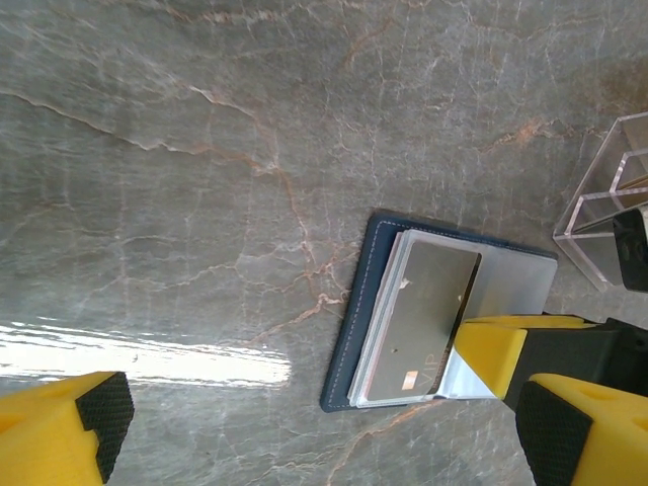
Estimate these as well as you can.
From the viewpoint of this shot, is point (306,300) under 9 centimetres away?

No

Point (420,161) is how far from the camera? [centimetres]

It's about 19.3 centimetres away.

Given point (534,223) and point (446,134), return the one farther from the camera.

Farther: point (534,223)

Point (462,242) and point (337,102): which of them is farther from the lens?

Point (462,242), I'd say.

How far is the grey card @ (425,314) from me, looking through this camera? [centimetres]

I'd say 20.8 centimetres.

Work out how far the grey card @ (425,314) is from point (186,120). [centimetres]

About 14.7 centimetres.

